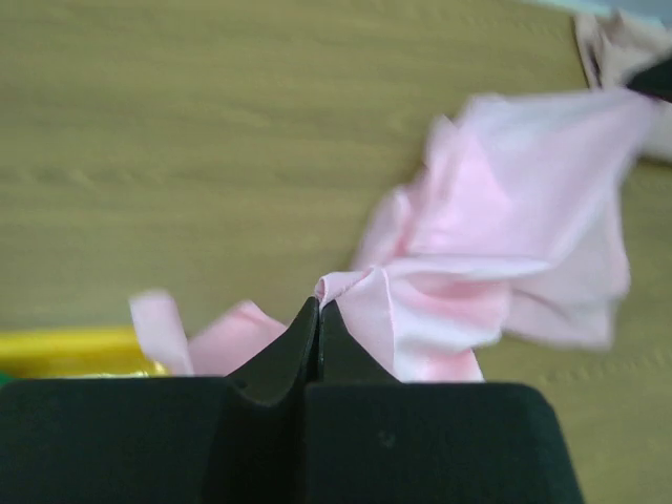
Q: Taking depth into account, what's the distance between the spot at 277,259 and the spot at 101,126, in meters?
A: 0.18 meters or so.
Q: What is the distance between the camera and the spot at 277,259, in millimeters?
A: It's roughly 345 millimeters from the lens.
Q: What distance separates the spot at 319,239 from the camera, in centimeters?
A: Estimated at 36 centimeters.
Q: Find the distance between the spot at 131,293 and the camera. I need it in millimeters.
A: Looks like 303 millimeters.
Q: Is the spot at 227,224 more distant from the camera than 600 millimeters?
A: no
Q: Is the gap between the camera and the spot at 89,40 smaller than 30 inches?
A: yes
